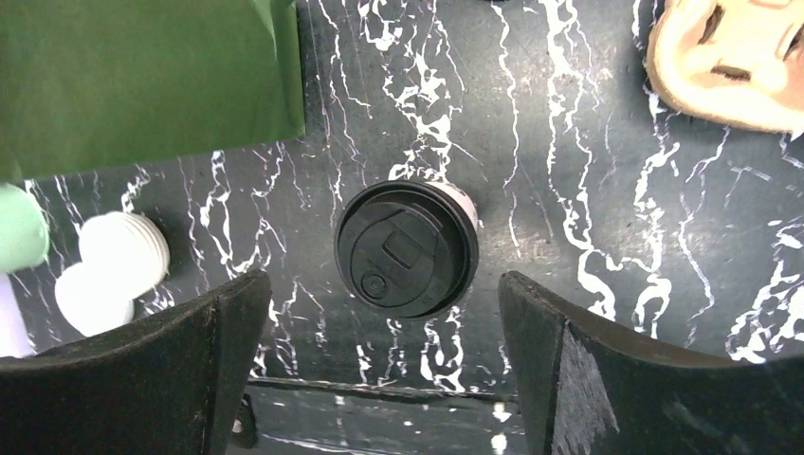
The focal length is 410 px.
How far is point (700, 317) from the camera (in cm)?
30.8
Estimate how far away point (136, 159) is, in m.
0.21
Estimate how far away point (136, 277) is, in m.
0.43
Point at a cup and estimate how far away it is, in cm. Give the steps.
Pixel: (24, 225)
Edge pixels: (24, 191), (24, 267)
Size in pixels = 267 − 191 = 76 px
Physical size ≈ 9.5 cm
Depth = focal length × physical size / size in pixels = 410 × 9.5 / 76 = 51.2 cm
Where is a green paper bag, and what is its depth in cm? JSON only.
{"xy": [143, 81], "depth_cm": 20.5}
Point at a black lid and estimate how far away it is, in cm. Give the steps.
Pixel: (406, 236)
Edge pixels: (336, 249), (477, 249)
Size in pixels = 477 − 336 = 141 px
Physical size ≈ 8.3 cm
Depth = focal length × physical size / size in pixels = 410 × 8.3 / 141 = 24.1 cm
